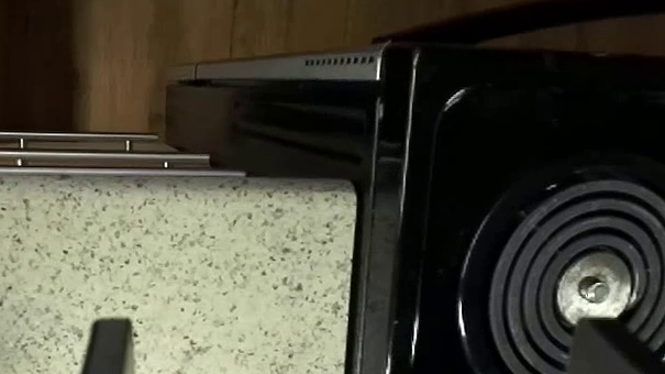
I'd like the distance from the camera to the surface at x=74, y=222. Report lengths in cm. 48.7
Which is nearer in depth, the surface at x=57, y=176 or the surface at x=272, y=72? surface at x=57, y=176
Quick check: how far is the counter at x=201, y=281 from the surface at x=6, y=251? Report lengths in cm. 12.6
